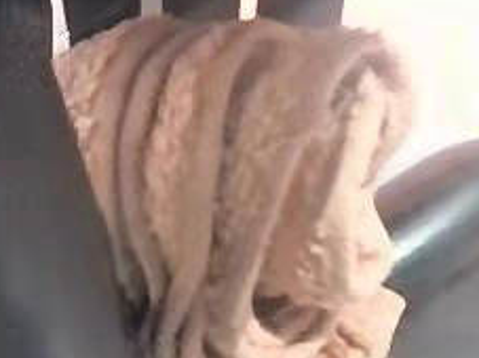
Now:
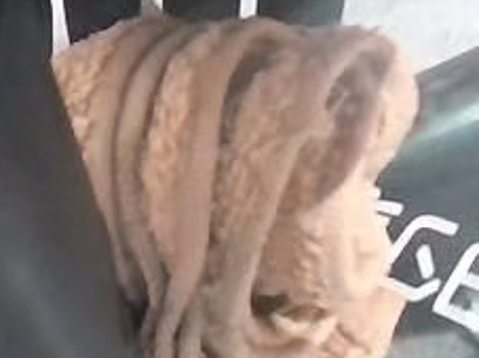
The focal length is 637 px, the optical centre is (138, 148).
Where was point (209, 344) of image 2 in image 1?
moved
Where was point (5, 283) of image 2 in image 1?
on the gripper
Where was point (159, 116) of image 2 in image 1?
moved
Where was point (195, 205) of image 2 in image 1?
moved
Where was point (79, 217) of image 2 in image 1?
on the gripper
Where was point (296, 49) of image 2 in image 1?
moved
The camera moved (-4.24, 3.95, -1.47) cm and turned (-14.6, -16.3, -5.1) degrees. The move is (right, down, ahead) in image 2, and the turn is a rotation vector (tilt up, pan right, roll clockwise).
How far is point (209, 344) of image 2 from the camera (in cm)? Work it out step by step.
Same point in image 1: it moved, so can't triangulate
Depth ≈ 8.8 cm
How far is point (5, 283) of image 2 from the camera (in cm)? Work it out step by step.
Same point in image 1: it moves with the camera, so can't triangulate
Depth ≈ 6.6 cm
